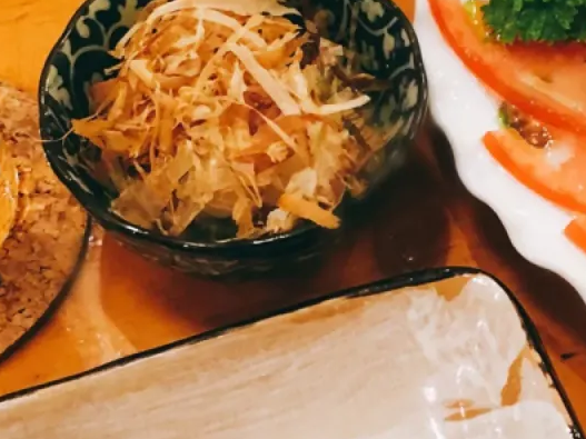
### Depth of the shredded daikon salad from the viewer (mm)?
Around 392 mm

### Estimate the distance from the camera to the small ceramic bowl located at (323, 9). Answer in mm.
Around 405 mm

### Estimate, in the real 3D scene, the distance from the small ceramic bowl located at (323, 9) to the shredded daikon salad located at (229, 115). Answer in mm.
Around 37 mm

